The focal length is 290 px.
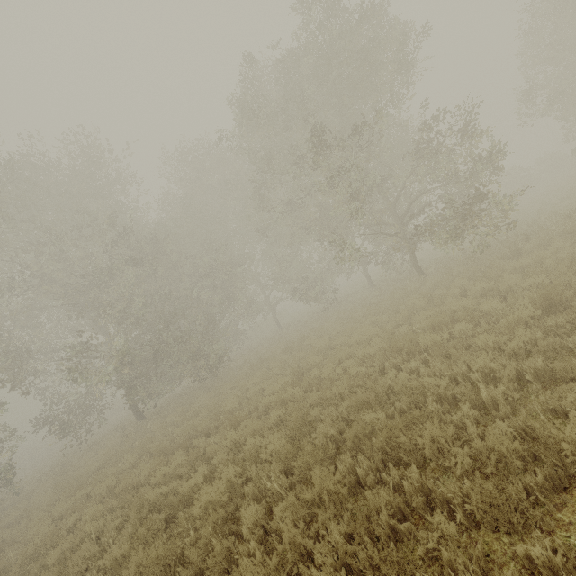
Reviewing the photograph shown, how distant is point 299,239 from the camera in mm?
19062

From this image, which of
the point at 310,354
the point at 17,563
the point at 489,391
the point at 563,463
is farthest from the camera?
the point at 310,354

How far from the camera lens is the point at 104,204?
18.1 metres

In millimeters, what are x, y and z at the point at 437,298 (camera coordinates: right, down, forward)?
(5207, 360, 10008)

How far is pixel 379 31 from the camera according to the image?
12.2 metres

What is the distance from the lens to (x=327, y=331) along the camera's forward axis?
16.4 metres

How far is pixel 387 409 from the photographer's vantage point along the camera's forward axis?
241 inches

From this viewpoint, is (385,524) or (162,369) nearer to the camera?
(385,524)

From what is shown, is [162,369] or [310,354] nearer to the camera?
[310,354]

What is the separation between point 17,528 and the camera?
10.5 meters

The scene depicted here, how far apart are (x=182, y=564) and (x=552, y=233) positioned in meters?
14.2

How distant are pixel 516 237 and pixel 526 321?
320 inches

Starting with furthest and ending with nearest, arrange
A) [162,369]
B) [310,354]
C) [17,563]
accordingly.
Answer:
[162,369] → [310,354] → [17,563]

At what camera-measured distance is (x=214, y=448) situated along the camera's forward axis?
8.08 m

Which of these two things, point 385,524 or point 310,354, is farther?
point 310,354

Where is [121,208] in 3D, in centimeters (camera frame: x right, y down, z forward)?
(-1113, -531, 1920)

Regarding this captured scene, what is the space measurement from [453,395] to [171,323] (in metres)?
16.0

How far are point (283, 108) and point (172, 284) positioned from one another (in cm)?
1280

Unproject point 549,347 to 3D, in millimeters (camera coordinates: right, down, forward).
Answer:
(4564, 1045, 5027)

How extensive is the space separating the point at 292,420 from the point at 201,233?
60.2 feet

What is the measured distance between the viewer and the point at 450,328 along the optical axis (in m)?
7.69

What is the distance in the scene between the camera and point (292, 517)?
167 inches

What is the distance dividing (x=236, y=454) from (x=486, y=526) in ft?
19.5
